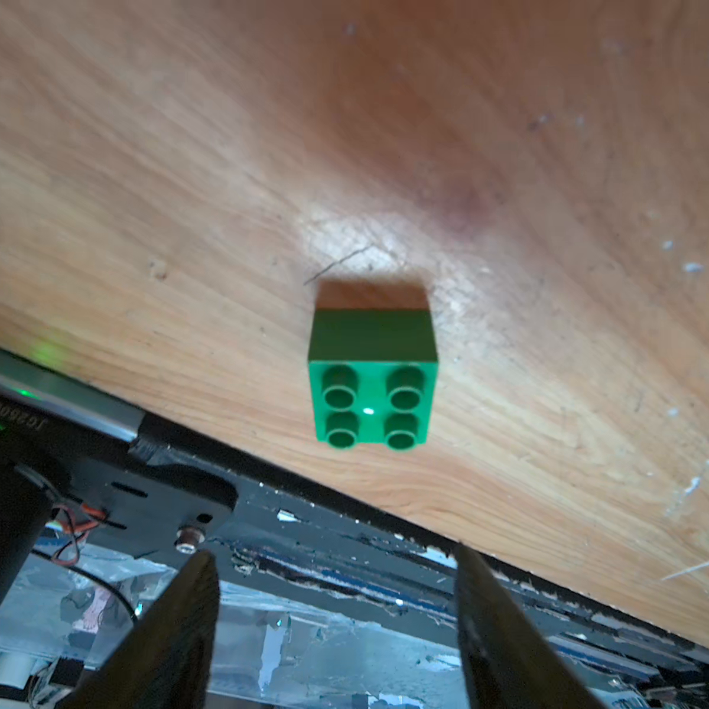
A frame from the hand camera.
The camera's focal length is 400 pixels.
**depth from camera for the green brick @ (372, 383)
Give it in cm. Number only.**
9.8

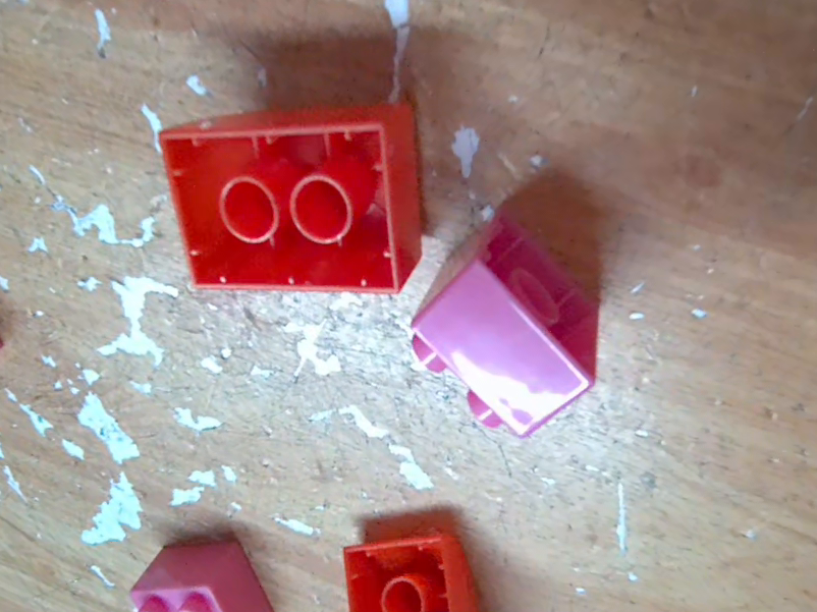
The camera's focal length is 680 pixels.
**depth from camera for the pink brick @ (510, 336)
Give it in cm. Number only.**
12.7

